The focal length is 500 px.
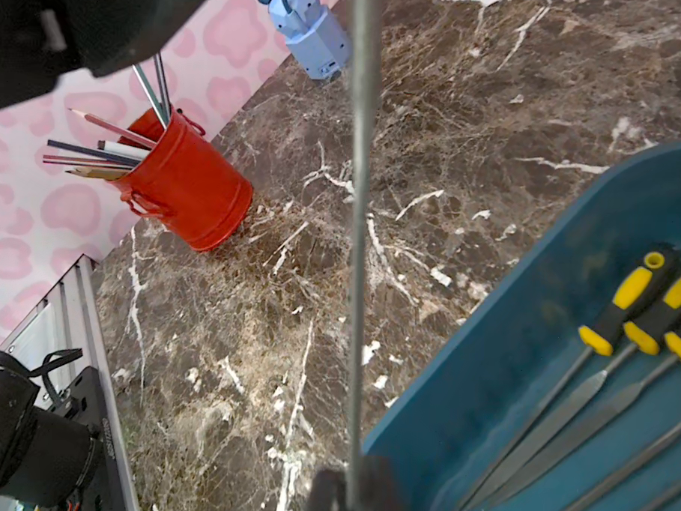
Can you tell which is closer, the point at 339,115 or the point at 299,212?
the point at 299,212

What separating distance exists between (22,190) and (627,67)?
66.2cm

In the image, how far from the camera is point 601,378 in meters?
0.254

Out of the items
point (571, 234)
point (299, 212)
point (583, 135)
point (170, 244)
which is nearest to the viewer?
point (571, 234)

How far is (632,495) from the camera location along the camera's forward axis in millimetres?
231

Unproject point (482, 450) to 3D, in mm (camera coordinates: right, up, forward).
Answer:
(74, -93, 271)

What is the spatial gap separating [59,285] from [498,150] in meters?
0.604

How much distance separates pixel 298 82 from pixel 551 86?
32.3 centimetres

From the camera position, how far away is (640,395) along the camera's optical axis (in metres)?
0.246

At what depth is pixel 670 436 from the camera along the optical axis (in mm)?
230

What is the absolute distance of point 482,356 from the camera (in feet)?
0.819

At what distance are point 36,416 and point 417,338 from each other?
12.22 inches

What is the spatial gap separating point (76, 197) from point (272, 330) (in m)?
0.398

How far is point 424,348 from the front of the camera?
1.076 feet

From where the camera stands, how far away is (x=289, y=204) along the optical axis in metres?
0.488

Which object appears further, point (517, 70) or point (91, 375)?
point (91, 375)

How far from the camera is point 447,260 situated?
35.1 cm

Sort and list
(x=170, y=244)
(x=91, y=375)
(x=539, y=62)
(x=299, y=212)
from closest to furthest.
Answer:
(x=539, y=62) → (x=299, y=212) → (x=91, y=375) → (x=170, y=244)

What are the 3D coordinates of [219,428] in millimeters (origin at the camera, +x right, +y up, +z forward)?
(-92, -121, 394)

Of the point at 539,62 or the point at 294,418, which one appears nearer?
the point at 294,418

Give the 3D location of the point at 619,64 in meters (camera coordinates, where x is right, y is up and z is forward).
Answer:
(0.199, 0.128, 0.351)

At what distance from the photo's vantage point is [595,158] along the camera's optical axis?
0.326 m
